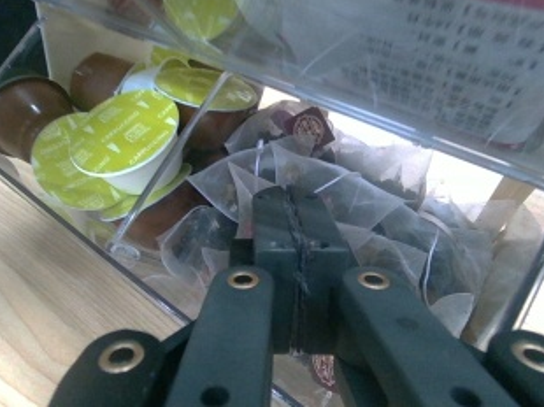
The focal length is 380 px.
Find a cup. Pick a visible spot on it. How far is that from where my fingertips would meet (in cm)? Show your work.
Where the fingertips would meet: pixel (281, 225), depth ≈ 11.2 cm
Cup: pixel (99, 74), depth ≈ 22.1 cm
Forward = object depth - fingertip depth = 22.1 - 11.2 = 10.9 cm
Right of the fingertips ≈ -9.8 cm
Down from the fingertips ≈ -8.0 cm
Distance = √(forward² + right² + down²) = √(10.9² + (-9.8)² + (-8.0)²) = 16.7 cm
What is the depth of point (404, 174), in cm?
17.0
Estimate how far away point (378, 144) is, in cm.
18.4
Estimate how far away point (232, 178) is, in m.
0.17
